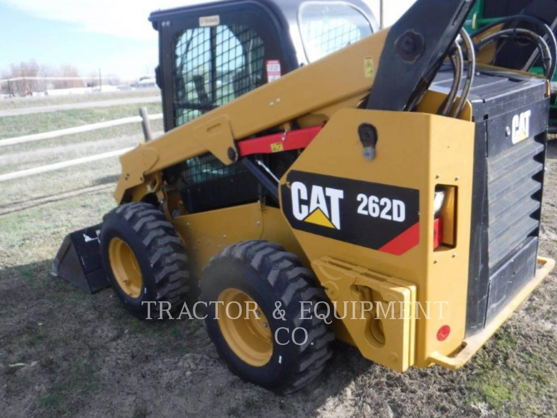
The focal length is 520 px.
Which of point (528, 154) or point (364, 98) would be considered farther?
point (528, 154)

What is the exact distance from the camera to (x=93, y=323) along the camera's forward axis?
12.6ft

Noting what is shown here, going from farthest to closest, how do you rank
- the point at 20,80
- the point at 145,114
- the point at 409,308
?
the point at 20,80
the point at 145,114
the point at 409,308

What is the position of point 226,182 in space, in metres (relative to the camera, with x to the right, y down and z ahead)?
(-0.35, -0.17, 3.49)

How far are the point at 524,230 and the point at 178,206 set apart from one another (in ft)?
7.86

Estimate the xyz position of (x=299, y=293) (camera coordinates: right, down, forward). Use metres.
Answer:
(0.10, 0.41, 2.57)

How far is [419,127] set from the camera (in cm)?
202

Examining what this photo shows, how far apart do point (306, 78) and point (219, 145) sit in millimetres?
811

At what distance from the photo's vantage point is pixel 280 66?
2985 mm

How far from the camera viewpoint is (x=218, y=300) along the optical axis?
2966 millimetres

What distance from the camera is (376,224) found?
2301 millimetres

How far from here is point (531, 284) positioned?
3.08 metres

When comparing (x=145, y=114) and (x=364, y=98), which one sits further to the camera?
(x=145, y=114)

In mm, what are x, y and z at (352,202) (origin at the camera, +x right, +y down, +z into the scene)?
(336, -30, 2371)

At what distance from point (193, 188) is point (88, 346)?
1288 mm

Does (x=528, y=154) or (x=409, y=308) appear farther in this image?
(x=528, y=154)

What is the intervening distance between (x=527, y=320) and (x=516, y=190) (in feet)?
3.57

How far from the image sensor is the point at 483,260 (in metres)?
2.51

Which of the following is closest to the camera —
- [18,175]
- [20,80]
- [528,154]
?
[528,154]

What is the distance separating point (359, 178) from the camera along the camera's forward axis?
231cm

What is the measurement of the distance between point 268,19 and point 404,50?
1181mm

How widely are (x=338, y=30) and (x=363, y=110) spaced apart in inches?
54.0

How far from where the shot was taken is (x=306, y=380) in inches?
107
